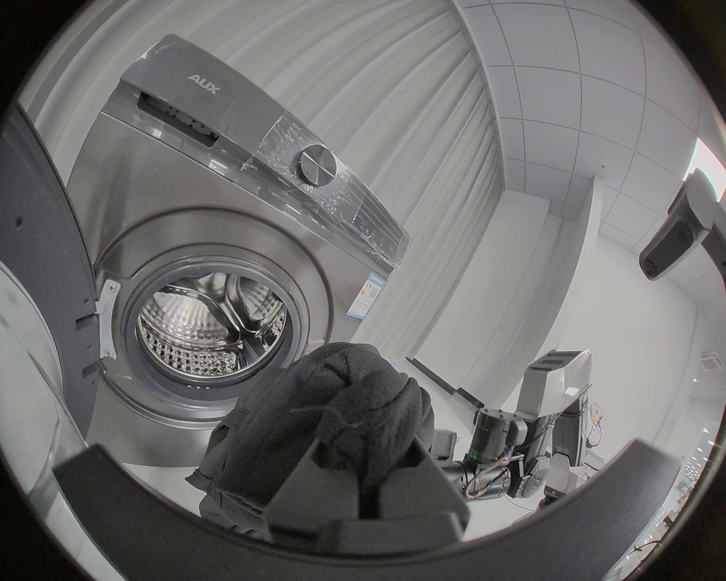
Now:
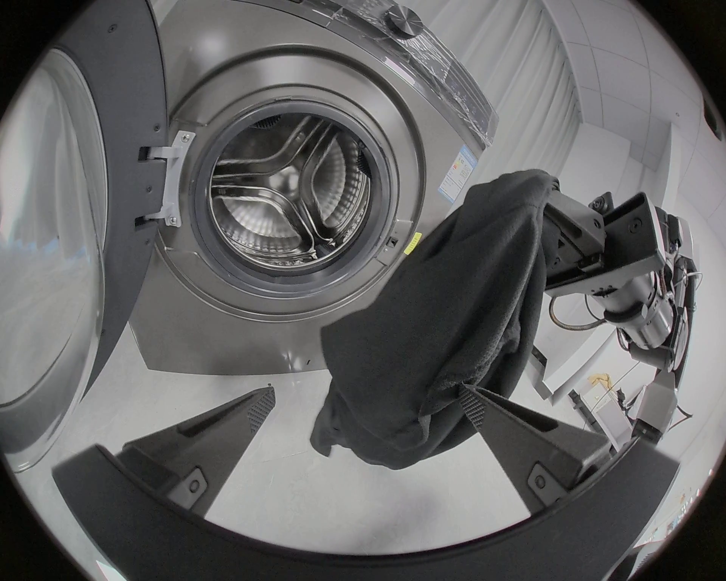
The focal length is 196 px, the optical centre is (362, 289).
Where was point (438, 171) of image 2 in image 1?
[346, 300]
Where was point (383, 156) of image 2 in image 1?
[292, 300]
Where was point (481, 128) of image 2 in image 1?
[388, 256]
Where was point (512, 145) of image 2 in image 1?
[437, 222]
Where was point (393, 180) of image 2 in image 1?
[303, 315]
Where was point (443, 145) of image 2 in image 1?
[350, 279]
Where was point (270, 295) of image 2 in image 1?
[199, 409]
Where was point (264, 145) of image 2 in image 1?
hidden
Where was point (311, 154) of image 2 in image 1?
hidden
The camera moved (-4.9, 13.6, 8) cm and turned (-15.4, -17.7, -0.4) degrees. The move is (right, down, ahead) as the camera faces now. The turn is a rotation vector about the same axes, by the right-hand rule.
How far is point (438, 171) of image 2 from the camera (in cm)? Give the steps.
Match in image 1: (346, 300)
Lens distortion: too large to triangulate
Depth by eye ≈ 32.6 cm
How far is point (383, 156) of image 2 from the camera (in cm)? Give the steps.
Match in image 1: (292, 300)
Lens distortion: too large to triangulate
Depth by eye ≈ 27.7 cm
